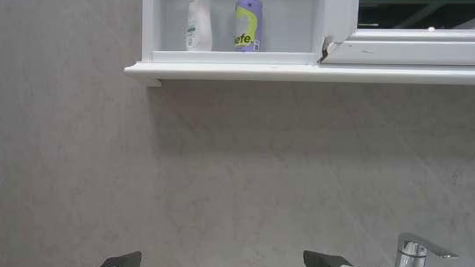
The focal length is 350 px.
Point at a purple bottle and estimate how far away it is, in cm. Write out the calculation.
Location: (249, 6)
Opposite edges: (235, 15), (261, 16)
Size in pixels = sqrt((261 - 235)**2 + (16 - 15)**2) = 26 px
Actual size ~ 4.2 cm
Depth = focal length * actual size / size in pixels = 350 * 4.2 / 26 = 56.5 cm
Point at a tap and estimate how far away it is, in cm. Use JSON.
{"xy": [413, 248], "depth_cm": 52.7}
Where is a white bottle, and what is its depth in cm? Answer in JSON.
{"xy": [198, 32], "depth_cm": 54.3}
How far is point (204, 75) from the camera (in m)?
0.508
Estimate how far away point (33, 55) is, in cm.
65.1
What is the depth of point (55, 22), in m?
0.639
